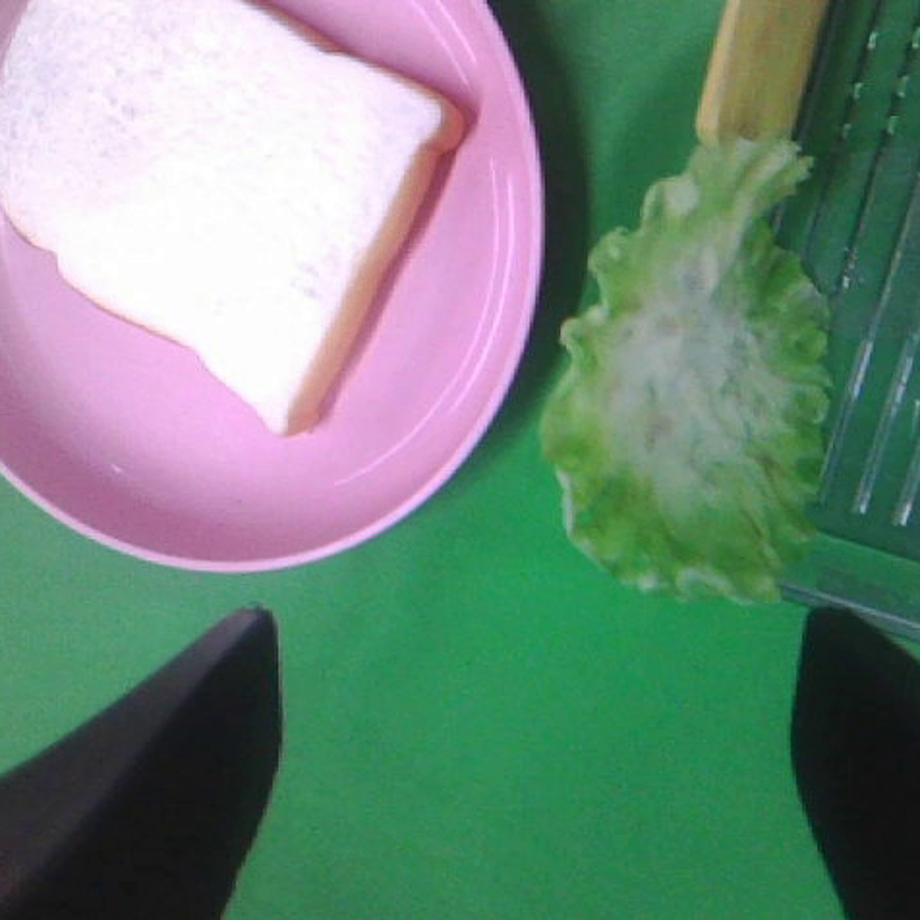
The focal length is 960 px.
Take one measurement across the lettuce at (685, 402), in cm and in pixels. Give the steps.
Physical size ≈ 8.7 cm
Endpoints: (685, 172), (685, 598)
Apparent size = 598 - 172 = 426 px
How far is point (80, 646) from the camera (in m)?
0.333
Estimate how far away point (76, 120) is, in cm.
27.8
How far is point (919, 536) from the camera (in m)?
0.265
